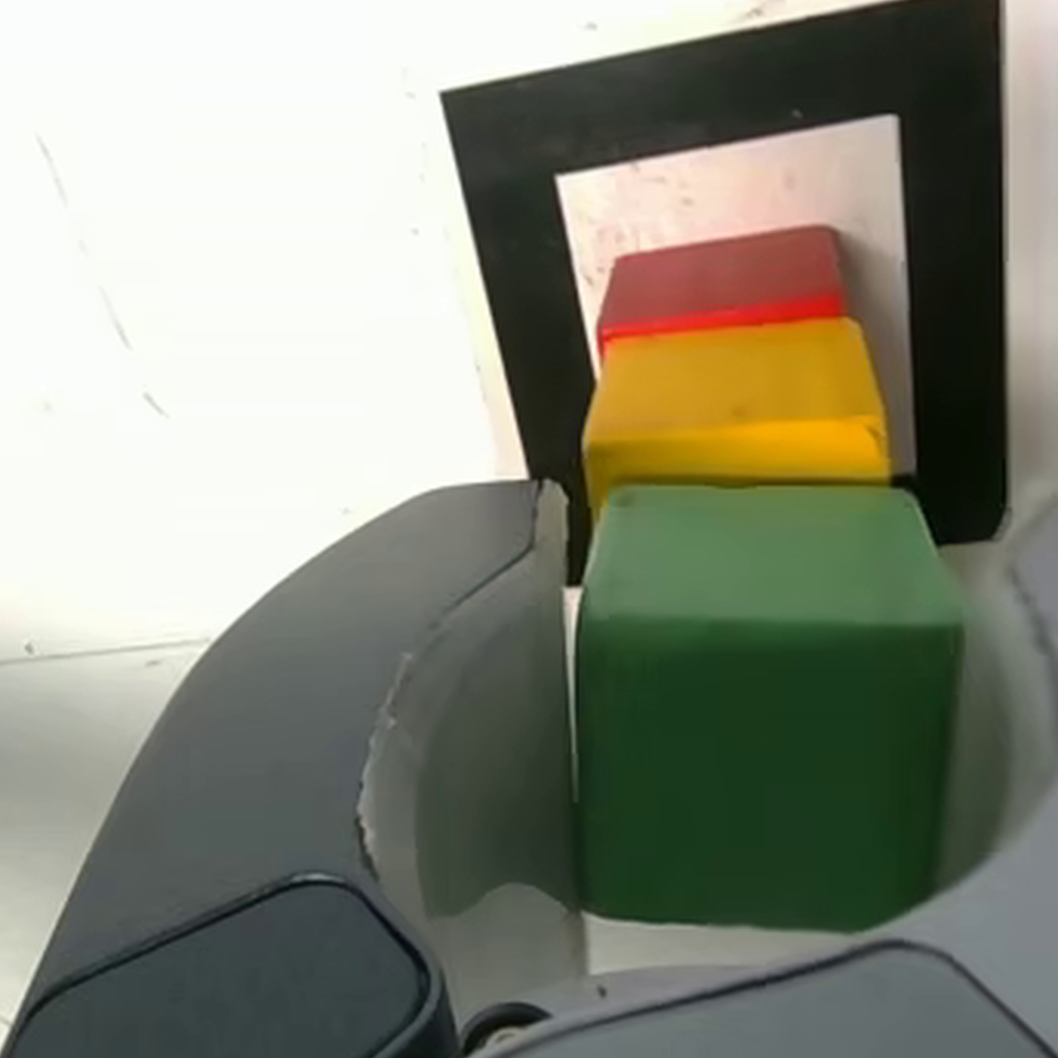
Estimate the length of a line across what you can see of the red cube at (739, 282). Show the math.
Physical span ~ 4.1 cm
Opposite edges: (601, 307), (843, 265)
Span in the image = sqrt((843 - 601)**2 + (307 - 265)**2) = 246 px
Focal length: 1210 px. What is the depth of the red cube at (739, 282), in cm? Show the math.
Depth = focal length * physical span / span in the image = 1210 * 4.1 / 246 = 20.2 cm
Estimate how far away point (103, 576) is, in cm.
28.4
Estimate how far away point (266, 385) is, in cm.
25.2
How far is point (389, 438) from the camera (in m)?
0.255
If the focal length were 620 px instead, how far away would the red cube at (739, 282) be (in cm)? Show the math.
Depth = focal length * physical span / span in the image = 620 * 4.1 / 246 = 10.3 cm
